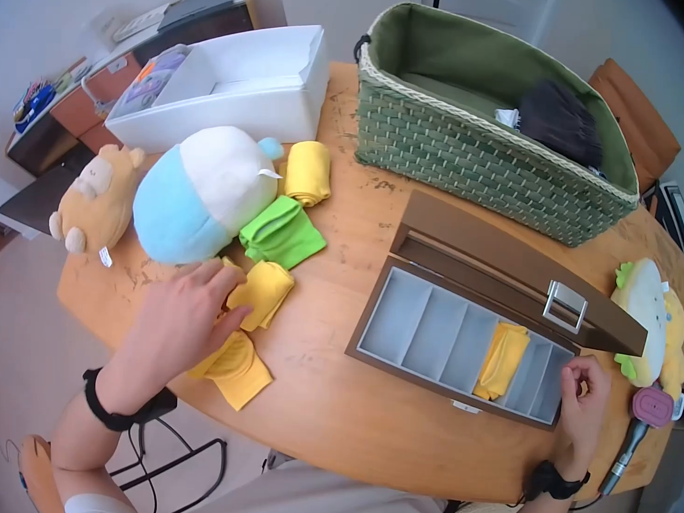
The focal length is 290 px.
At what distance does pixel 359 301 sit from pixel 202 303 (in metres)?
0.197

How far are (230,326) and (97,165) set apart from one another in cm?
38.7

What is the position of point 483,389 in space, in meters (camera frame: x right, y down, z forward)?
(0.174, 0.156, 0.286)

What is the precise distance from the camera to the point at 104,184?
32.9cm

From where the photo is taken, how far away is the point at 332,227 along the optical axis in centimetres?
38.5

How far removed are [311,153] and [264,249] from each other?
0.146m

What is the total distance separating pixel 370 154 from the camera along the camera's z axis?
1.249 ft

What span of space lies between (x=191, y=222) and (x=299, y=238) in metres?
0.133

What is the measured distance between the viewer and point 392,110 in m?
0.291

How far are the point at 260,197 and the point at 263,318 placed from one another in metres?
0.145

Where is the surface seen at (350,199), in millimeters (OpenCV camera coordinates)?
(13, -80, 395)

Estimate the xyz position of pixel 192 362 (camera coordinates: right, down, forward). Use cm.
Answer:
(-13.6, 9.6, 22.2)

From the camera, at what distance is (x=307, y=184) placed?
0.361m

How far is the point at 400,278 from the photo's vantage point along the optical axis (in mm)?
317

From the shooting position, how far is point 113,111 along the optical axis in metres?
0.339

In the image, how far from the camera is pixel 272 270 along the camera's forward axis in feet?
1.065

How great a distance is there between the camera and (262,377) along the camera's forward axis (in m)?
0.317

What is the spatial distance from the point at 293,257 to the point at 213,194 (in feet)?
0.418
